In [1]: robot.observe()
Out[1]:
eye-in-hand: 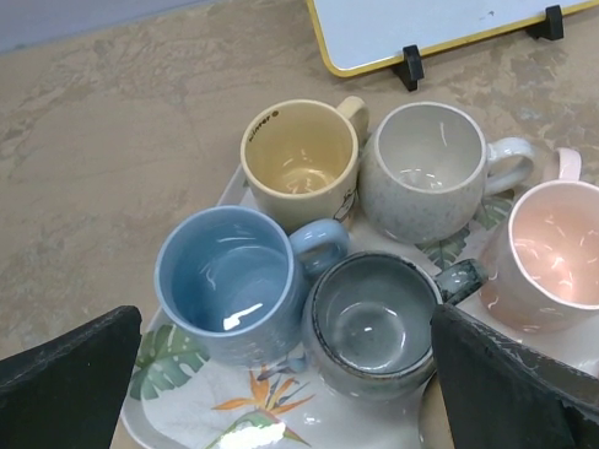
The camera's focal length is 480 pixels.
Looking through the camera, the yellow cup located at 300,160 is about 0.38 m away.
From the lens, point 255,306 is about 0.38 m away.
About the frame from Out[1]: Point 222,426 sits 0.35 m from the camera.
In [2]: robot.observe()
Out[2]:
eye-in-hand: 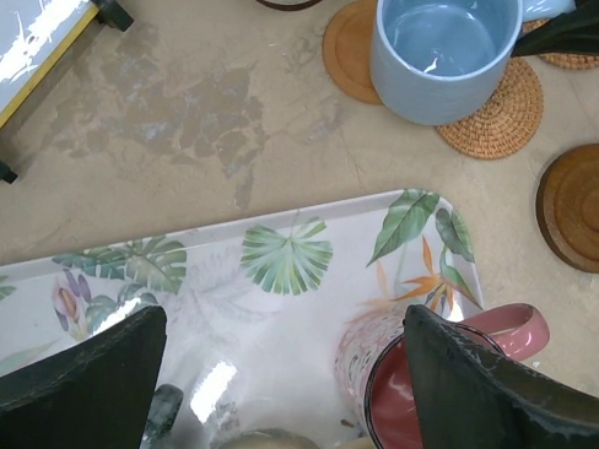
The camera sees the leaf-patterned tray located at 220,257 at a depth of 0.37 m.
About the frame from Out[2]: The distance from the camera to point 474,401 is 0.09 m.
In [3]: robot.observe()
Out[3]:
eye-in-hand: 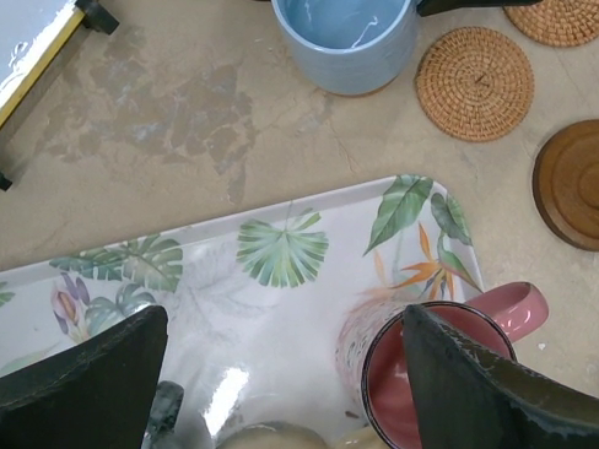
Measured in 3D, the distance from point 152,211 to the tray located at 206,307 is 0.09 m.
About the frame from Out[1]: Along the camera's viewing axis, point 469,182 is 0.31 m out.
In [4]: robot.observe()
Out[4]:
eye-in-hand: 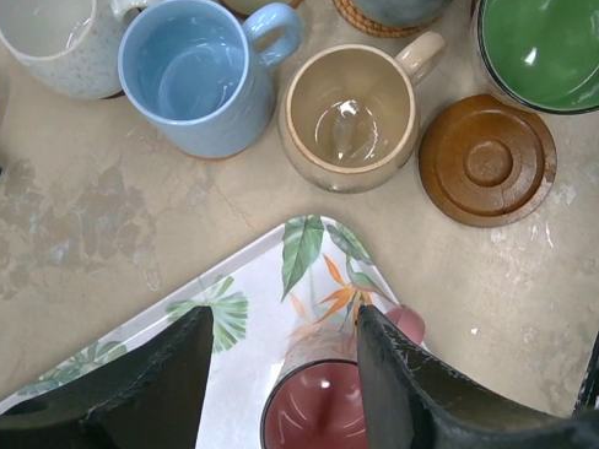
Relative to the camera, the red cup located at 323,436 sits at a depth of 0.35 m.
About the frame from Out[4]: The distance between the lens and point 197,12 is 0.34 m.
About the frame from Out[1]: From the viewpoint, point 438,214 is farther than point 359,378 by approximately 0.06 m.
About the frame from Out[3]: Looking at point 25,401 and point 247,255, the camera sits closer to point 25,401.
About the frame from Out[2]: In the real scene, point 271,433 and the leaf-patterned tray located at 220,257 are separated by 0.14 m, point to point.
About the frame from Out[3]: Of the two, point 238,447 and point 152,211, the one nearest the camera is point 238,447.
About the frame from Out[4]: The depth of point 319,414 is 0.37 m.
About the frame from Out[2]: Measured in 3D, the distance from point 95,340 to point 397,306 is 0.29 m.
